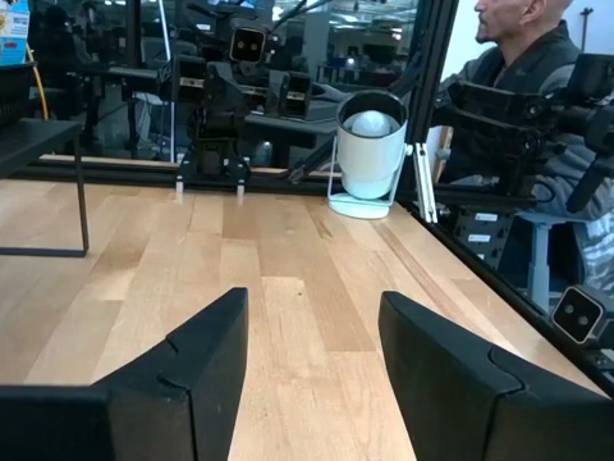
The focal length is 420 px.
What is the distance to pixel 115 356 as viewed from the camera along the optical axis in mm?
285

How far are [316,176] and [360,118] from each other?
11.7cm

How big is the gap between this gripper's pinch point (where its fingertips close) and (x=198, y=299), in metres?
0.269

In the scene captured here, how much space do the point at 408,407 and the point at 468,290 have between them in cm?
36.1

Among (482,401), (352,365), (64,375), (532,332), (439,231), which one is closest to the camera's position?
(482,401)

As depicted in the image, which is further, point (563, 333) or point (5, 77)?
point (563, 333)

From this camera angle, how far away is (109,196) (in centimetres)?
52.7

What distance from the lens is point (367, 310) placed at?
0.373 meters

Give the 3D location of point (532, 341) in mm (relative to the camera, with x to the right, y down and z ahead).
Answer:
(189, 93, 363)

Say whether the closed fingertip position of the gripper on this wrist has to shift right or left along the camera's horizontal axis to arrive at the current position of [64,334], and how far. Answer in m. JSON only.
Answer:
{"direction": "left", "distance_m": 0.185}

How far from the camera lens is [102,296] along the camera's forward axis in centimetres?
34.3

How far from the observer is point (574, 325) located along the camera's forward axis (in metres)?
0.394

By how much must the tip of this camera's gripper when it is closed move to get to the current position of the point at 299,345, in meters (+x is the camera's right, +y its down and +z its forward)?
(-0.007, 0.069, 0.213)

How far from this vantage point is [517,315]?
39.3cm

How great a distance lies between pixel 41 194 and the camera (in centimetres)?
51.2

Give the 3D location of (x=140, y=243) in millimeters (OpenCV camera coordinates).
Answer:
(-180, 14, 430)

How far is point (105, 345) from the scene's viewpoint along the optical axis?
0.294 meters

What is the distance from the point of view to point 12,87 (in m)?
0.309

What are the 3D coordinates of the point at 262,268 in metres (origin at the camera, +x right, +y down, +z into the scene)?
(-0.045, 0.038, 0.414)

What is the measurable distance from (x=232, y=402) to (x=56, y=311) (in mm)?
304

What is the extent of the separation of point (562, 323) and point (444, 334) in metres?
0.387

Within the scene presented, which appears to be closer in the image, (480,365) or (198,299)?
(480,365)

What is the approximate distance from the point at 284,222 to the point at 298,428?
0.293m

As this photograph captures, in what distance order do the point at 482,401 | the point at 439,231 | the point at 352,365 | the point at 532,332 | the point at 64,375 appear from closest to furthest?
the point at 482,401
the point at 64,375
the point at 352,365
the point at 532,332
the point at 439,231

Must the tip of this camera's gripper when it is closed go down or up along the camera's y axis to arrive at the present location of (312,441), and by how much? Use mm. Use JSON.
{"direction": "down", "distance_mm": 107}

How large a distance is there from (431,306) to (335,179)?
33.0 centimetres

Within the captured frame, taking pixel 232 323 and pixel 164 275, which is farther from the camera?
pixel 164 275
